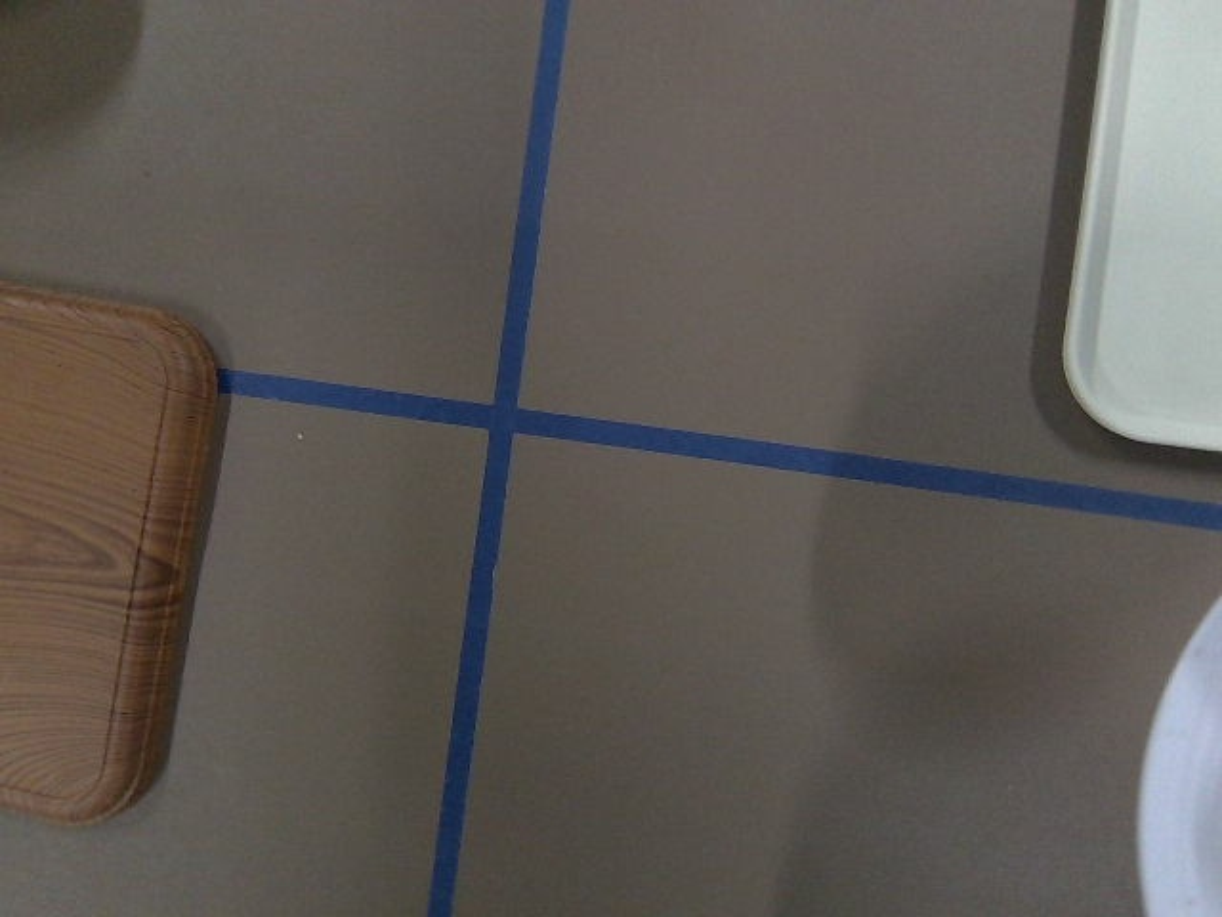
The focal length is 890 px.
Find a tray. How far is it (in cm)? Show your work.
Pixel: (107, 386)
Opposite edges: (107, 304), (107, 814)
Size in the image = 814 − 304 = 510 px
Actual size ≈ 21.9 cm
Depth = focal length × actual size / size in the image = 890 × 21.9 / 510 = 38.2 cm
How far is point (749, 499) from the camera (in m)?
0.37
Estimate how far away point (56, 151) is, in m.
0.40
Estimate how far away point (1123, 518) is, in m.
0.35
